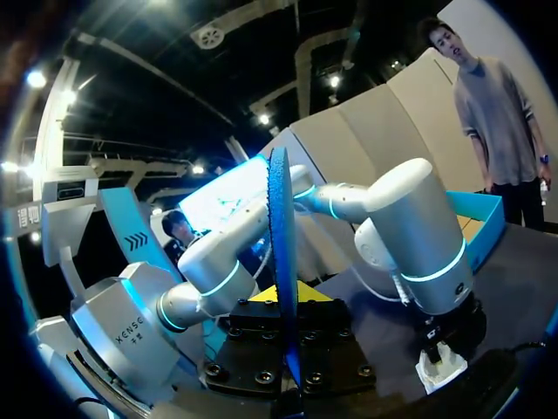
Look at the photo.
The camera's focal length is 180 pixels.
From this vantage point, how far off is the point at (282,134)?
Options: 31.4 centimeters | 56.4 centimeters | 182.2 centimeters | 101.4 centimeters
182.2 centimeters
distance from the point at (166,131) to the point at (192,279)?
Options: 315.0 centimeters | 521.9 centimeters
521.9 centimeters
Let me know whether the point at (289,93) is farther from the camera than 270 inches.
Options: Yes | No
No
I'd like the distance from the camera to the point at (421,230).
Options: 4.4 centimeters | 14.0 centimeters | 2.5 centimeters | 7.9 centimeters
14.0 centimeters
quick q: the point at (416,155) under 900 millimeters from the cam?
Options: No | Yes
No
